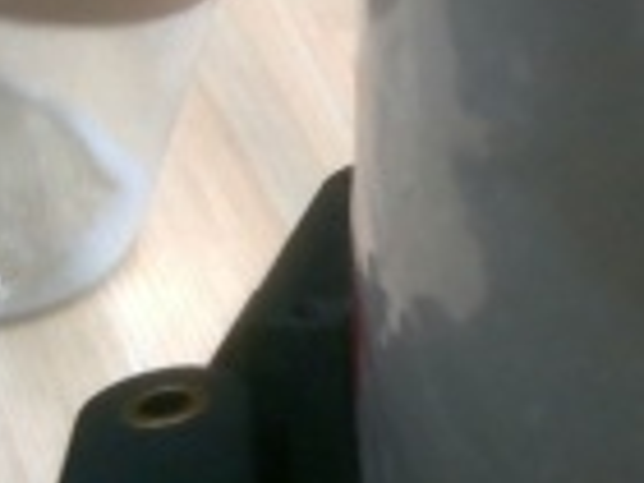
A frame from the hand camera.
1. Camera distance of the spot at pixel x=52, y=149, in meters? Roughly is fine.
0.19
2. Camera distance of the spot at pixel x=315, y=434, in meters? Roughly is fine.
0.08
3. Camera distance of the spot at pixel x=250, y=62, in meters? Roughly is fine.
0.30
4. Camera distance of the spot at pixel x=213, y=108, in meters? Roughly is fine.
0.28
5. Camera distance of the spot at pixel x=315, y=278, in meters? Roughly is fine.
0.09
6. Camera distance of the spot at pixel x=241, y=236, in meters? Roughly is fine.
0.25
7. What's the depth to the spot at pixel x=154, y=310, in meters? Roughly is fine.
0.23
